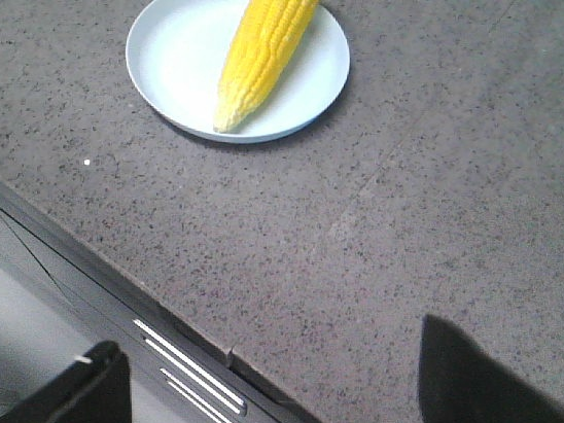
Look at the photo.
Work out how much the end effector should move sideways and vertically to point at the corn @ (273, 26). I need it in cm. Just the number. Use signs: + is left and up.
(+0.2, +8.4)
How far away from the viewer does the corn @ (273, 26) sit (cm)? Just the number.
39.1
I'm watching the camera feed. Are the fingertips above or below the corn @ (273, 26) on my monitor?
below
